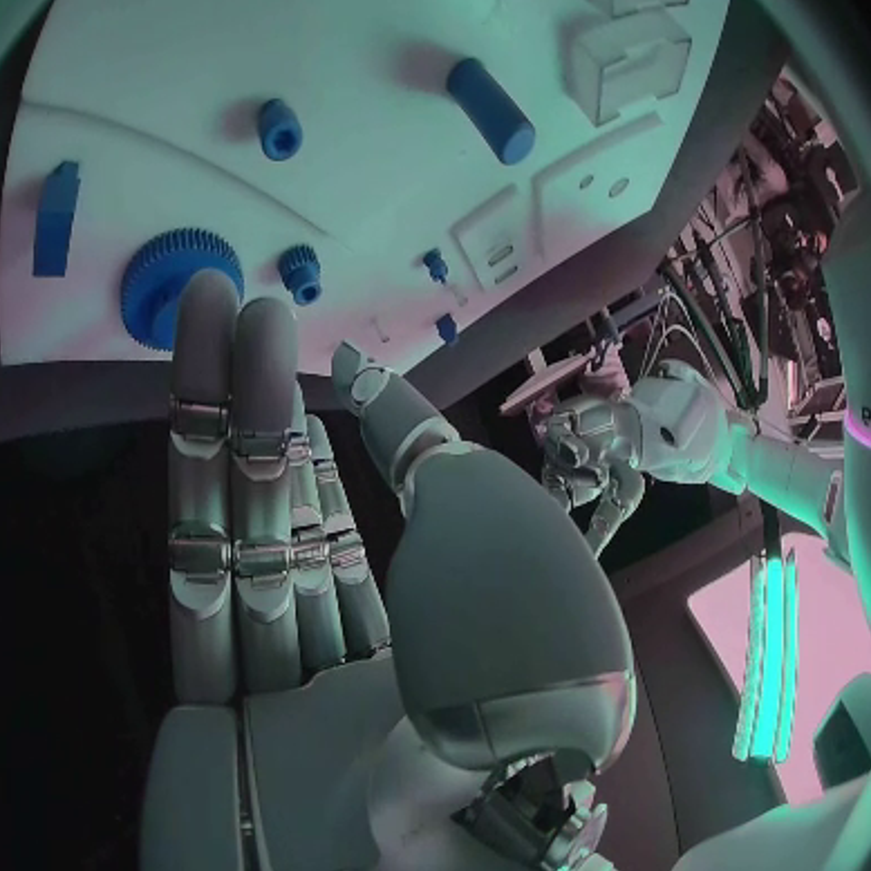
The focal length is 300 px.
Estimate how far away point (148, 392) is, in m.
0.179
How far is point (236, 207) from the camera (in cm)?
10.2
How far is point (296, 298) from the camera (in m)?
0.146
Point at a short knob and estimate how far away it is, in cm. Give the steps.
Location: (301, 274)
Endpoints: (297, 247), (302, 305)
Span in the image = sqrt((302 - 297)**2 + (305 - 247)**2) = 58 px
Real span ~ 2.7 cm
Distance = focal length * real span / span in the image = 300 * 2.7 / 58 = 14.0 cm
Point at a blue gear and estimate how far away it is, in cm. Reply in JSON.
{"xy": [178, 283], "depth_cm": 10.1}
